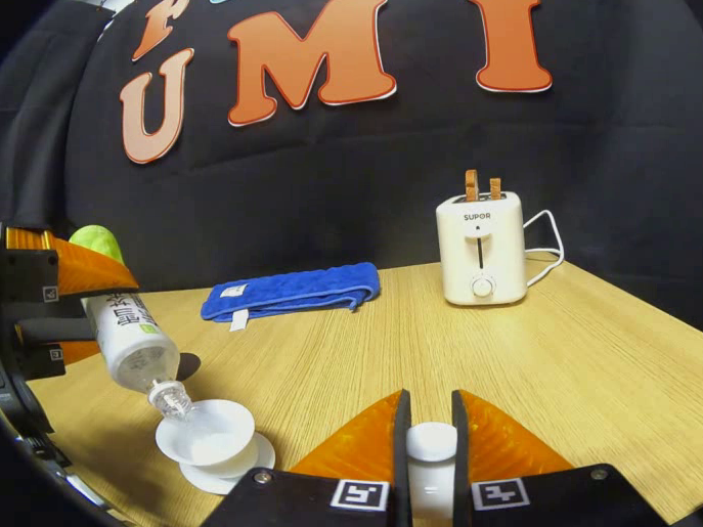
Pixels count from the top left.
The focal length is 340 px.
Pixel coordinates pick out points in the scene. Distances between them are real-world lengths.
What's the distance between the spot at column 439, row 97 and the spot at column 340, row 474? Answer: 68.1 cm
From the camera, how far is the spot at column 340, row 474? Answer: 8.2 cm
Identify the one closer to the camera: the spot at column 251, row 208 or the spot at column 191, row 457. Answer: The spot at column 191, row 457
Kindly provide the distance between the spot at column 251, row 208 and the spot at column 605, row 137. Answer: 80.8 cm
